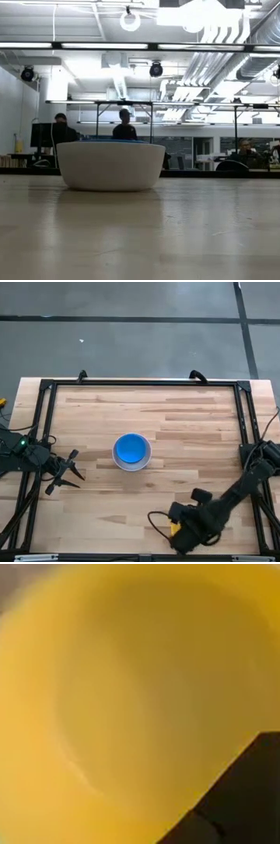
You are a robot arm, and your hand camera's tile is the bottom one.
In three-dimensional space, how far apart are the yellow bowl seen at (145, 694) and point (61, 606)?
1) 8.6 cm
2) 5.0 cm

2

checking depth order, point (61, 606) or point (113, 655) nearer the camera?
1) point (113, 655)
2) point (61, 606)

2

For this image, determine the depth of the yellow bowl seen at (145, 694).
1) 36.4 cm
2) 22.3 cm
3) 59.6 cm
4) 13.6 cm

2

